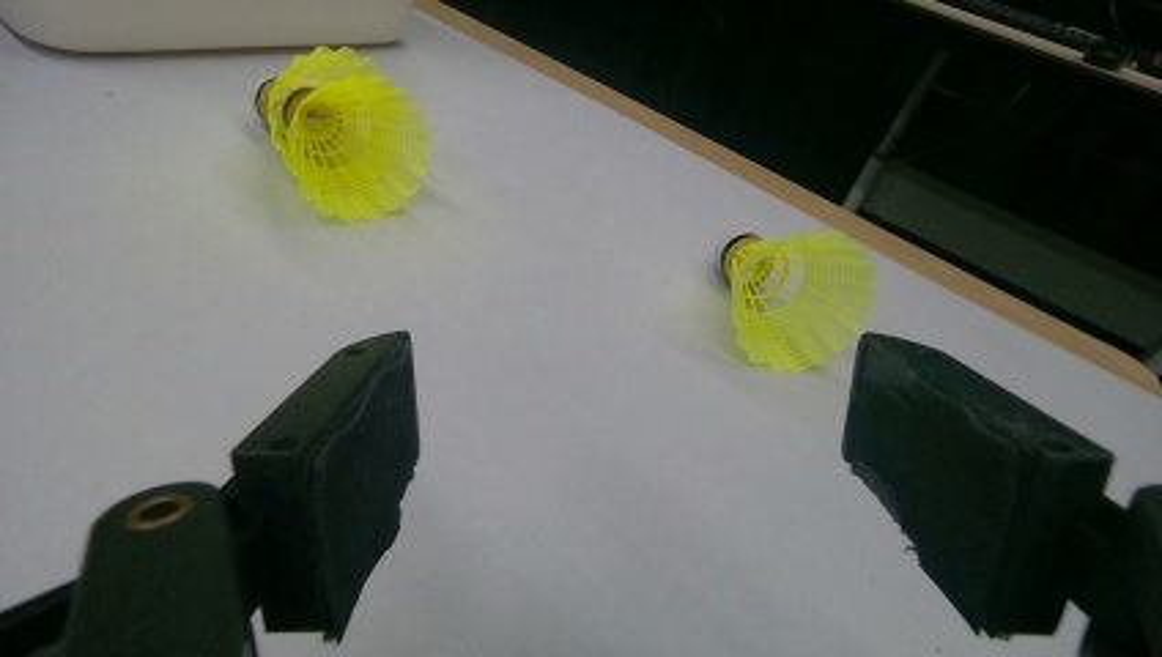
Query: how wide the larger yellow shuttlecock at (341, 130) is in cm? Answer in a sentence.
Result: The span of the larger yellow shuttlecock at (341, 130) from edge to edge is 6 cm.
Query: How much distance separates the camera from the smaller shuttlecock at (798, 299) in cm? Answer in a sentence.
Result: The smaller shuttlecock at (798, 299) sits 28 cm from the camera.
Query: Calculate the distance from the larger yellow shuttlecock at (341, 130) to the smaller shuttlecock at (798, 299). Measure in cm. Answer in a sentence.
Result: The 3D distance between the larger yellow shuttlecock at (341, 130) and the smaller shuttlecock at (798, 299) comes to 24 cm.
